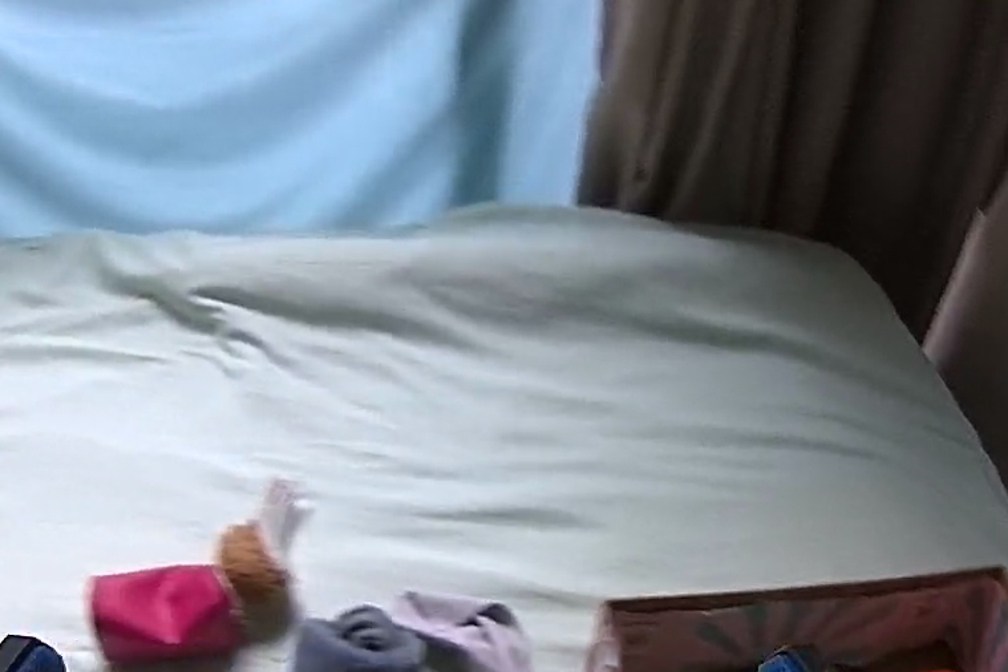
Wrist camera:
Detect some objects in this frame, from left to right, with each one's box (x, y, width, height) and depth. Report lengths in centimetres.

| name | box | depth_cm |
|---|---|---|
| red fabric pouch | [88, 563, 156, 101] | 51.9 |
| brown fuzzy ball | [214, 522, 76, 89] | 55.6 |

